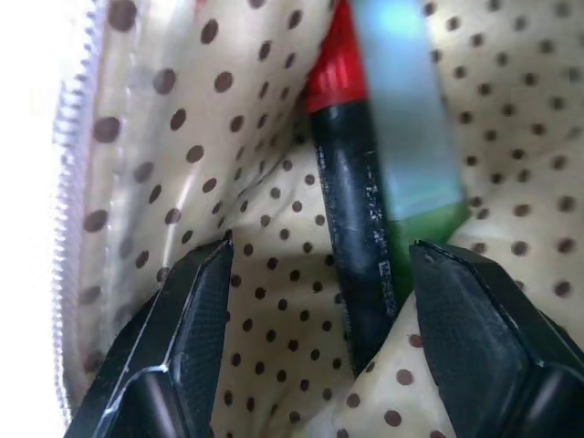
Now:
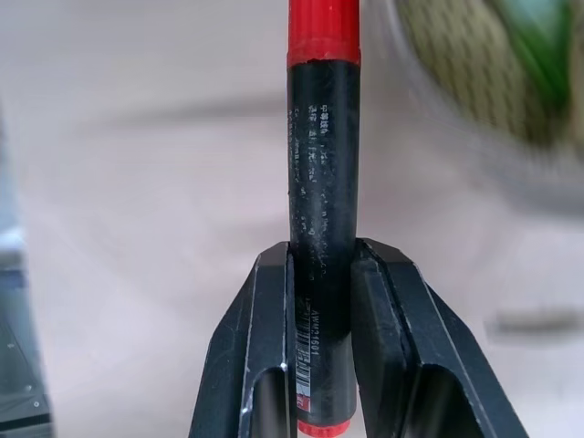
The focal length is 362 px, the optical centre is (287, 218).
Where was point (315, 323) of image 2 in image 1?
moved
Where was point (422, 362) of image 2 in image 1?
on the gripper
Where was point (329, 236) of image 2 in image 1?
moved
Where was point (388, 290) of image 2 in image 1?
on the gripper
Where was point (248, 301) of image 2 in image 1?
on the gripper
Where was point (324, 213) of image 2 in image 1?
moved
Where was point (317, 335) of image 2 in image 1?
moved
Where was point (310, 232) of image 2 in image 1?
moved
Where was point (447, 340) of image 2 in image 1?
on the gripper
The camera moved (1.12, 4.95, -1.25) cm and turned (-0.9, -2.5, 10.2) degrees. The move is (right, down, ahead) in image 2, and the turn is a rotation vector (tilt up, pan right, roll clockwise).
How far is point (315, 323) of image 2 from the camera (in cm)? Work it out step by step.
In image 1: it moved, so can't triangulate
Depth by eye ≈ 8.5 cm
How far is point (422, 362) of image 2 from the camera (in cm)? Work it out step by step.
In image 1: it moves with the camera, so can't triangulate
Depth by eye ≈ 5.6 cm
